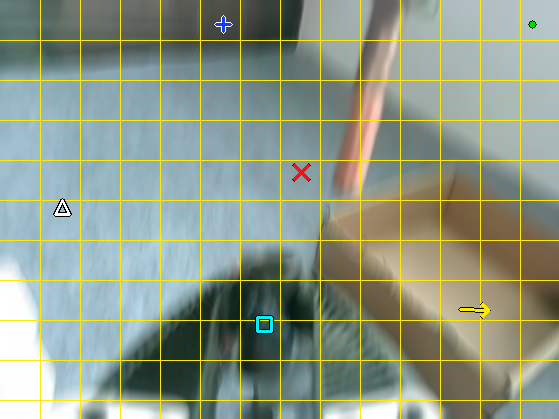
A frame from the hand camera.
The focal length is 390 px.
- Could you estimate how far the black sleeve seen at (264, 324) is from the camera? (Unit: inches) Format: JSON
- {"value_in": 4.5}
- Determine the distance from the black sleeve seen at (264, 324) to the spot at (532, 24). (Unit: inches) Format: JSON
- {"value_in": 17.9}
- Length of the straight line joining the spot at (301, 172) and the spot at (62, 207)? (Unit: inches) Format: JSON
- {"value_in": 8.8}
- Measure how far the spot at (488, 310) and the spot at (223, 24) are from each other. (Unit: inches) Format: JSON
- {"value_in": 23.6}
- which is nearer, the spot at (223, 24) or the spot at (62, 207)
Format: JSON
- {"value": "spot at (62, 207)"}
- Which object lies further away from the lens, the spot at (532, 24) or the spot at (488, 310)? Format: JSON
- {"value": "spot at (532, 24)"}
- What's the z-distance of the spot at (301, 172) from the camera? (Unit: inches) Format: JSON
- {"value_in": 16.4}
